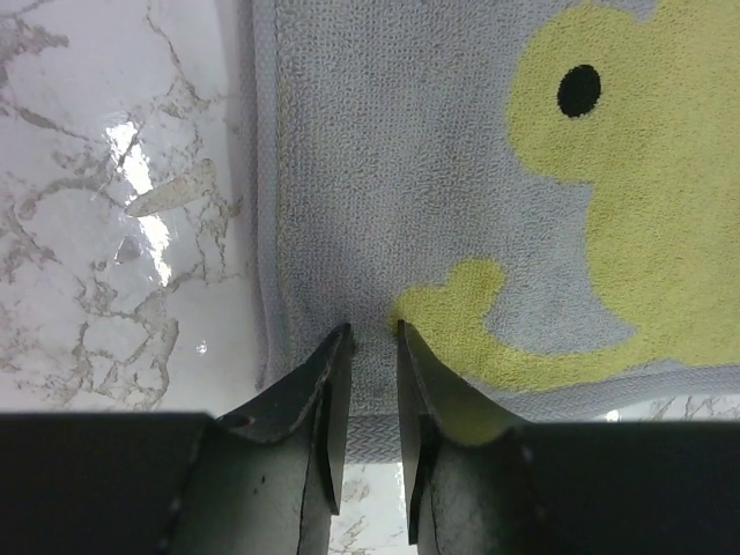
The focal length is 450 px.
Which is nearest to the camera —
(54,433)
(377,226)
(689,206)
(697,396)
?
(54,433)

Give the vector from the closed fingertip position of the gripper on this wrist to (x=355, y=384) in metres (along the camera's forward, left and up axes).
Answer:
(0.005, 0.006, -0.017)

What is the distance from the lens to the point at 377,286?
0.467 feet

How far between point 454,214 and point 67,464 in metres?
0.121

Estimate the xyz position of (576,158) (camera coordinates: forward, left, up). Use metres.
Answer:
(0.142, -0.063, 0.038)

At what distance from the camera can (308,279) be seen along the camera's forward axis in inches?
5.39

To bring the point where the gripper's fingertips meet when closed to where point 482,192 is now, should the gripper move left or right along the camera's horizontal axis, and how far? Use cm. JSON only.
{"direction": "right", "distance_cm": 3.4}

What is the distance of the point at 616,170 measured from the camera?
147 millimetres

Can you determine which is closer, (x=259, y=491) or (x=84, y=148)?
(x=259, y=491)

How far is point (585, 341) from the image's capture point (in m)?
0.171

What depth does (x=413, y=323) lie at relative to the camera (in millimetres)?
150

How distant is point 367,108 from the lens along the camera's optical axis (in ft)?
0.402

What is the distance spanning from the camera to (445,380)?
0.317 feet

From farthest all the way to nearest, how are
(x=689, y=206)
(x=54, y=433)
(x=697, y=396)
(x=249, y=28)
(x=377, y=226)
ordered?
(x=697, y=396)
(x=689, y=206)
(x=377, y=226)
(x=249, y=28)
(x=54, y=433)

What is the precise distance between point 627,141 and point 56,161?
0.164 meters

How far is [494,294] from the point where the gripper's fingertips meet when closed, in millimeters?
43

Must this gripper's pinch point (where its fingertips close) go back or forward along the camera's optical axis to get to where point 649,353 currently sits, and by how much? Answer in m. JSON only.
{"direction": "forward", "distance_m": 0.033}

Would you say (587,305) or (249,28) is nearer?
(249,28)

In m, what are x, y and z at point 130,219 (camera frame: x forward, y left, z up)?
(0.122, 0.067, 0.016)

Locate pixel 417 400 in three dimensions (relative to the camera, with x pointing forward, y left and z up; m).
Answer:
(0.094, -0.008, -0.025)

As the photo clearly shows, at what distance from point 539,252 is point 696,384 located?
11.2 cm

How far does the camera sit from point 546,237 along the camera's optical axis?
149 mm

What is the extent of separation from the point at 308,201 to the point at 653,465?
0.110m

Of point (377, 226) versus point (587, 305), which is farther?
point (587, 305)

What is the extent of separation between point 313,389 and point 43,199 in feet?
0.286

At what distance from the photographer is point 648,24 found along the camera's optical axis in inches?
5.16

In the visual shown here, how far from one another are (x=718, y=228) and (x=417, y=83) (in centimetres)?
12.8
